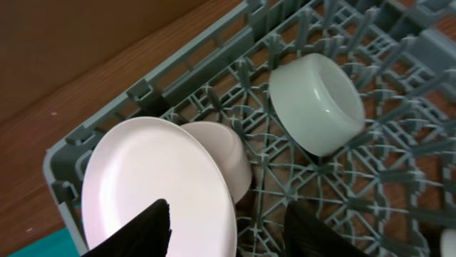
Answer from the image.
Question: Is the small white cup at pixel (315, 100) positioned to the left or right of the gripper in this frame?
Answer: right

Question: whats the distance to the plate at pixel (151, 163) from the gripper fingers
Give it in mm. A rough figure will do. Leave out the unit.
Answer: 172

Question: Does the grey dish rack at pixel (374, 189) appear on the left or right relative to the tool tip?
Answer: right

Question: How far forward is the grey dish rack, measured from the fingertips along where the gripper points? Give it in mm. A rough figure will do. Leave out the unit.
Answer: 160

